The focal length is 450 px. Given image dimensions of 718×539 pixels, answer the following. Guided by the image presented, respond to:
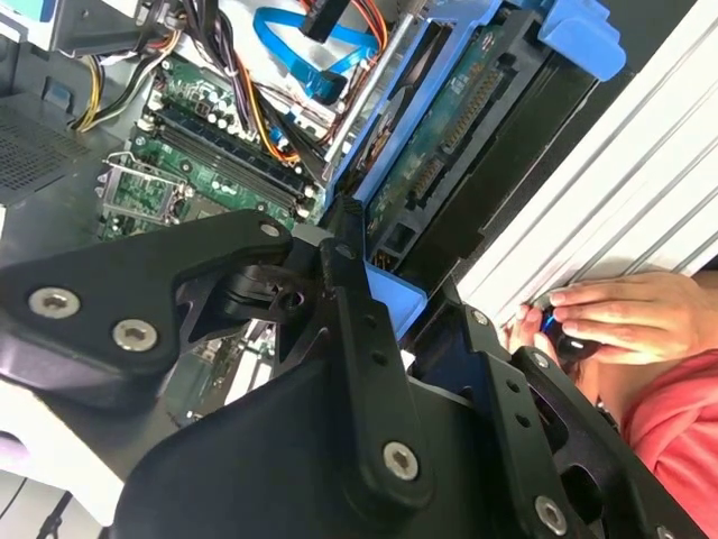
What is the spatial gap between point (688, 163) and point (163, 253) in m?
0.47

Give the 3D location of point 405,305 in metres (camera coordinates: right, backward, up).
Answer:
(0.014, -0.124, -0.011)

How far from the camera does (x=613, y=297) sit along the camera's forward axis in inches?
16.57

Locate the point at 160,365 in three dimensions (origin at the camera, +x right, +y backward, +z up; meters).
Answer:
(-0.028, -0.064, -0.014)

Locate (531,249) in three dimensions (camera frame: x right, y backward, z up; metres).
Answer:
(0.176, -0.448, 0.018)

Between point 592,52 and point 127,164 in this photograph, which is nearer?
point 592,52

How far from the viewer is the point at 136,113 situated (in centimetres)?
38.5

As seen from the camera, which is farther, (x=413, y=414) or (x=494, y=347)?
(x=494, y=347)

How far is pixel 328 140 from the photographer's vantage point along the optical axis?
33.1 centimetres

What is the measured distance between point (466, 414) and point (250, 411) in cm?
4.3

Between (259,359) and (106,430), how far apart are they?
1.483 feet

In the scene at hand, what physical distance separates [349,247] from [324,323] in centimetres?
3.1

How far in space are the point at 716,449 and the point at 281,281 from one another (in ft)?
2.23

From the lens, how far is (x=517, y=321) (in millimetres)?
474

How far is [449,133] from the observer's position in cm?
11.6

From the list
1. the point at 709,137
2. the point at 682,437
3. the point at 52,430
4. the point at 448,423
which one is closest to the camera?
the point at 52,430

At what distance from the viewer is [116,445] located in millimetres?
61

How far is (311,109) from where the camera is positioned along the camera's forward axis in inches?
12.72

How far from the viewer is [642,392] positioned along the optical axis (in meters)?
0.61

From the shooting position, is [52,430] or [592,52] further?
[592,52]

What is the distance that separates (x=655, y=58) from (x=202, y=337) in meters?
0.42

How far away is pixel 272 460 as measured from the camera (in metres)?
0.06

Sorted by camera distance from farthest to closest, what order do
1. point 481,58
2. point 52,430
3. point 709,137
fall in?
1. point 709,137
2. point 481,58
3. point 52,430
